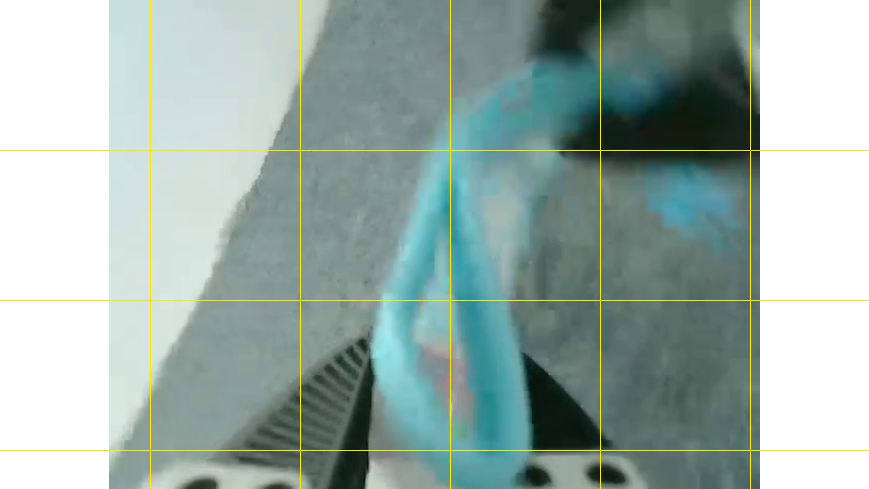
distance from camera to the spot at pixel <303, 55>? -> Roughly 434 mm from the viewpoint.
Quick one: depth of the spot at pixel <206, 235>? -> Around 468 mm.
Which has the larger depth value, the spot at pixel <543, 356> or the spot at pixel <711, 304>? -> Probably the spot at pixel <543, 356>.
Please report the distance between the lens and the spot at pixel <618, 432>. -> Its depth is about 252 mm.
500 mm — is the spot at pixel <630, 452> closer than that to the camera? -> yes
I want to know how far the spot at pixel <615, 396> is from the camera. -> Roughly 256 mm.
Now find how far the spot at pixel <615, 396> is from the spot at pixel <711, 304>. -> They're about 71 mm apart.
